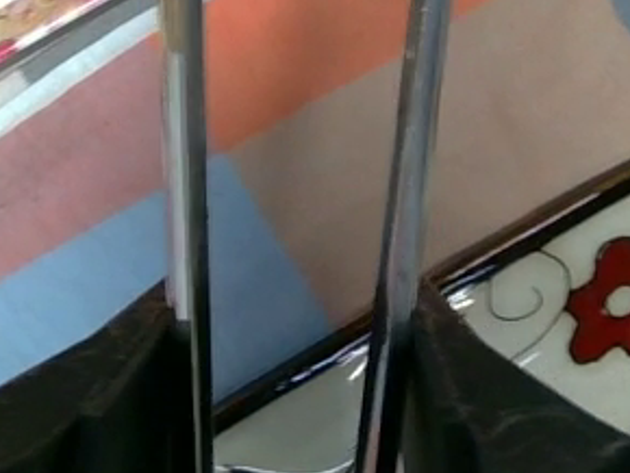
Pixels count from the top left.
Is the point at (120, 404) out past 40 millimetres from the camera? Yes
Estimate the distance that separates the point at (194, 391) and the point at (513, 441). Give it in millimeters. 64
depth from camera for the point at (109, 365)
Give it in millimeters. 101
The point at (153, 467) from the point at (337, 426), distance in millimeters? 122
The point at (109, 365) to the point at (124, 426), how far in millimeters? 11
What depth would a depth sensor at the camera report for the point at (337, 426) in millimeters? 222
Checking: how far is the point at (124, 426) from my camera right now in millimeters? 91
